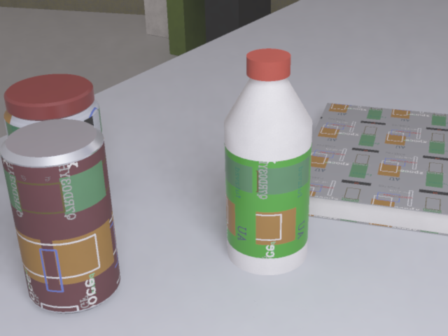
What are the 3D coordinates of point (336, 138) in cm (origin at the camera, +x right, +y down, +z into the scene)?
(11.0, -2.9, 65.6)

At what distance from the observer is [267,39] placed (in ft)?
3.327

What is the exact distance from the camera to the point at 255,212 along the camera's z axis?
18.66 inches

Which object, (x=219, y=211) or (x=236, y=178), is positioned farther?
(x=219, y=211)

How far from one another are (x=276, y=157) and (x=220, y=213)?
0.139 m

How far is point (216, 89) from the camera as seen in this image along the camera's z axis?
2.744ft

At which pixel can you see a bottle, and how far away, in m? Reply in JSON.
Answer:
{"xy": [267, 169], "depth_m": 0.456}

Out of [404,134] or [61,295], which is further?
[404,134]

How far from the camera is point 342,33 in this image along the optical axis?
3.390 ft

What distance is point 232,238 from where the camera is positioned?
19.74 inches

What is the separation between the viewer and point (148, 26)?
11.111 feet

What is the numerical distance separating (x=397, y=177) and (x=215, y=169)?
173 millimetres

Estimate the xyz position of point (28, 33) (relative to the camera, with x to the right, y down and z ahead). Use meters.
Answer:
(-1.022, -0.704, 3.492)

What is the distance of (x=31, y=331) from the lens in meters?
0.450

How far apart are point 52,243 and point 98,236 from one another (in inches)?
1.20

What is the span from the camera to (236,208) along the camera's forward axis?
19.02 inches

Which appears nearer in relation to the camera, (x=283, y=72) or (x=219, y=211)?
(x=283, y=72)

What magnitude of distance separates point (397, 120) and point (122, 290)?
354mm
